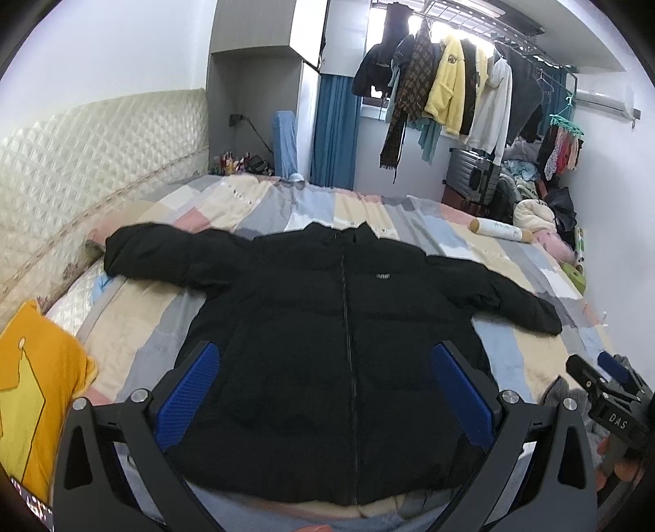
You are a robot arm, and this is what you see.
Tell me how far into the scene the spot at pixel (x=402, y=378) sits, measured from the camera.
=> About 35.9 cm
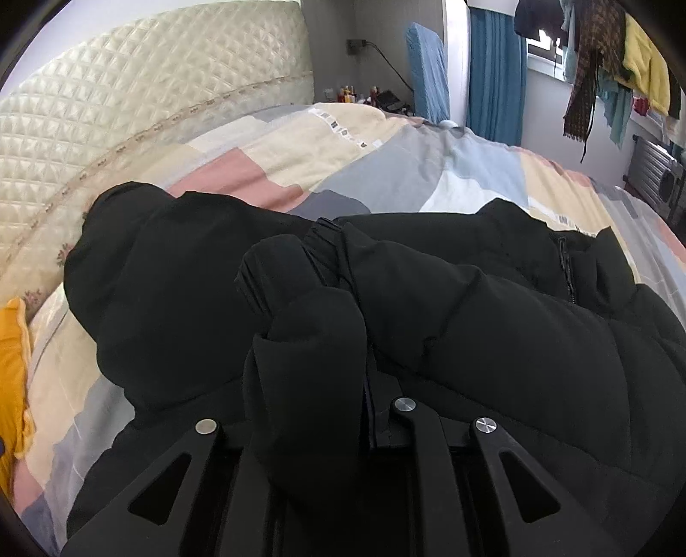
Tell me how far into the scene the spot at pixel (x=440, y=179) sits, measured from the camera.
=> About 36.1 cm
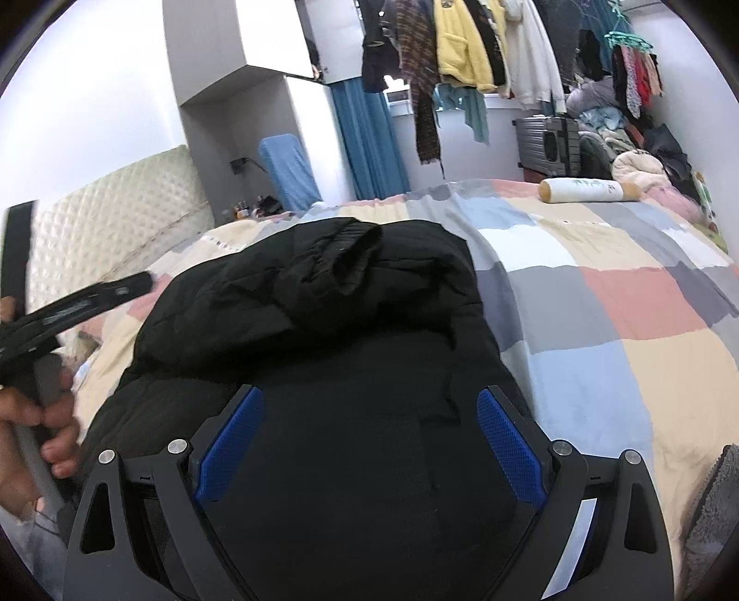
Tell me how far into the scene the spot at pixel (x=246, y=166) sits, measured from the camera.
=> About 140.9 cm
